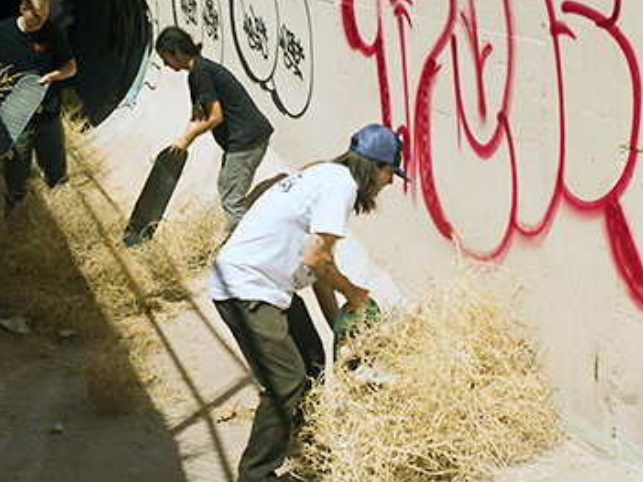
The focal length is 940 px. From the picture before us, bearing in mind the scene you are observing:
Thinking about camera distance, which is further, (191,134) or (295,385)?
(191,134)

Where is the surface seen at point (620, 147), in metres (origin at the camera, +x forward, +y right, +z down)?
(3.89, 1.22, -0.38)

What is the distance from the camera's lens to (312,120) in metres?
7.20

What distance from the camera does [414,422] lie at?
4163mm

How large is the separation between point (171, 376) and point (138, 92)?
5978 millimetres

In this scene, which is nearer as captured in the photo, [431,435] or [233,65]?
[431,435]

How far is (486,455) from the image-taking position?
420 centimetres

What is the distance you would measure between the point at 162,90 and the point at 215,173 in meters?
2.19

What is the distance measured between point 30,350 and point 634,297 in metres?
3.92

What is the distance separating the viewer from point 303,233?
3949mm

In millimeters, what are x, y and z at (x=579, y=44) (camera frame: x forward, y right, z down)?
(4044, 1101, -836)

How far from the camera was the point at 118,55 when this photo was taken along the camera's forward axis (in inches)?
473

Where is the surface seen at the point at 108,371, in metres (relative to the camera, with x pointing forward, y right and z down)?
(5.26, -1.19, 0.73)

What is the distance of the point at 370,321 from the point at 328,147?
2.77 m

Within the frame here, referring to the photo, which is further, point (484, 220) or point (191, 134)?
point (191, 134)

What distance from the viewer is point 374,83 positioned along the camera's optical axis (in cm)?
609

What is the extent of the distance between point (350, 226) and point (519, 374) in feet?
8.05

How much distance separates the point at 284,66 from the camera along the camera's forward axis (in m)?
7.59

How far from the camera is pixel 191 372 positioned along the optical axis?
18.8 ft

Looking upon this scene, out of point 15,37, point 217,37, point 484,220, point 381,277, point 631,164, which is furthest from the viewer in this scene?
point 217,37

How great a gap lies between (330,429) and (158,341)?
2278 millimetres

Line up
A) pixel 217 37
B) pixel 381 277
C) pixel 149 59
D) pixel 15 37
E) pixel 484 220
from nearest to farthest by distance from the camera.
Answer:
pixel 484 220 < pixel 381 277 < pixel 15 37 < pixel 217 37 < pixel 149 59

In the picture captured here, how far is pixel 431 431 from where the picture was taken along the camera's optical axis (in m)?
4.13
